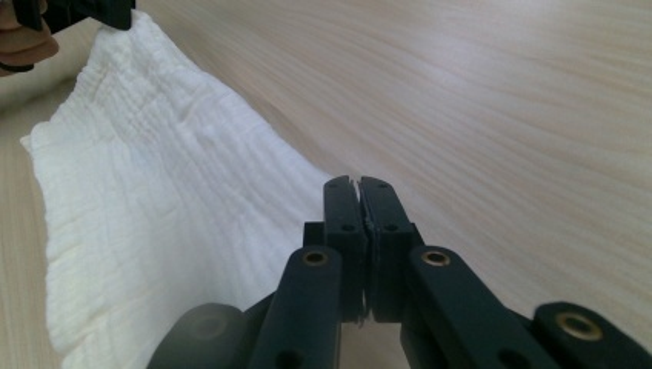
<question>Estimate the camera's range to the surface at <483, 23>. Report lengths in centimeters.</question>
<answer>23.6 centimeters</answer>
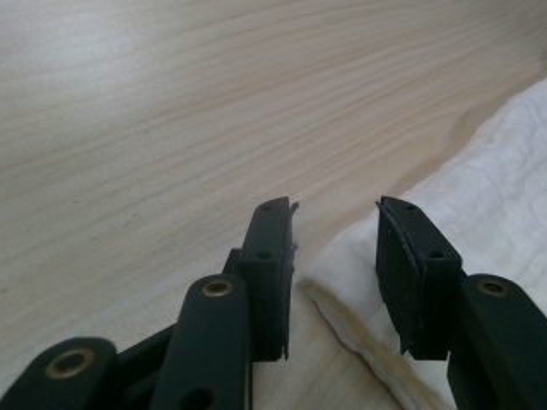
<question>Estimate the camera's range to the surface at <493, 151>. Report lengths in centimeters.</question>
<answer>14.4 centimeters</answer>
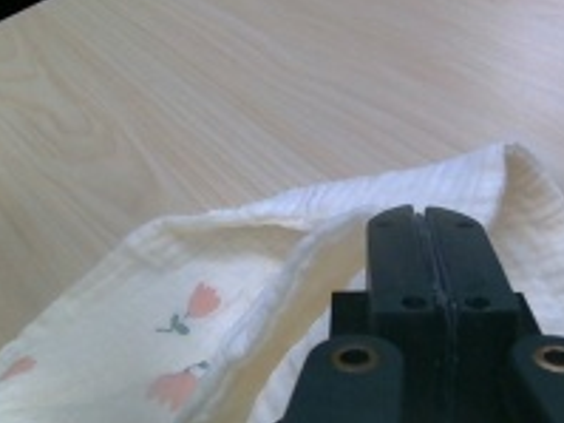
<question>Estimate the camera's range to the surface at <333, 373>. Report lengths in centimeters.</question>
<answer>6.9 centimeters</answer>
